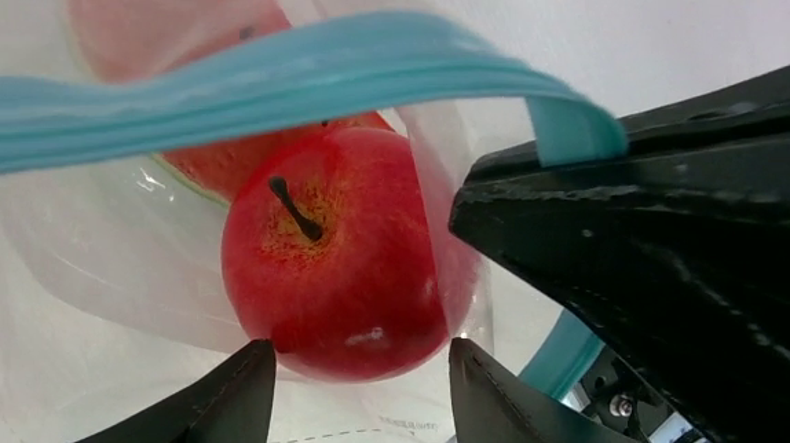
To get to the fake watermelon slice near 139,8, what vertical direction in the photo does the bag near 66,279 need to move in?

Up.

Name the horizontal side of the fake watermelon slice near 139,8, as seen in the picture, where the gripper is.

Right.

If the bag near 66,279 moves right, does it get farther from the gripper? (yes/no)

No.

